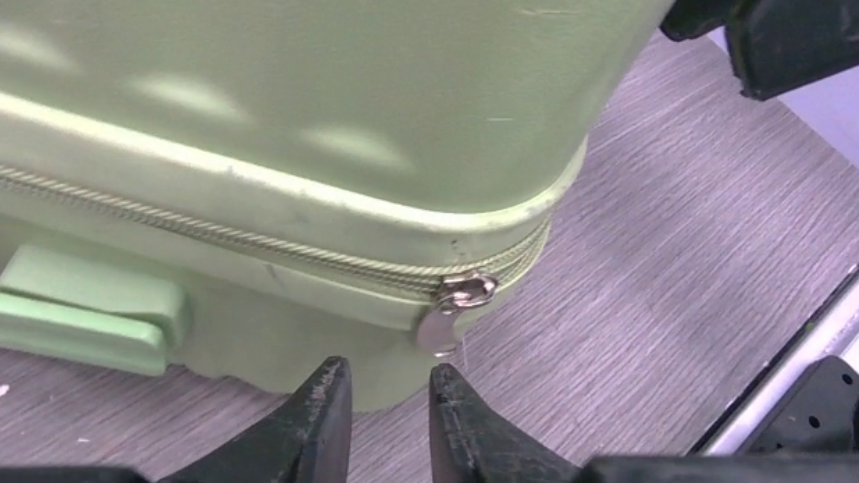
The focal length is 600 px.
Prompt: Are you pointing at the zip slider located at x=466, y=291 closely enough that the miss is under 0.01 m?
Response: Nope

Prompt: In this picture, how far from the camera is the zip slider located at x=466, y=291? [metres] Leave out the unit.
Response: 0.135

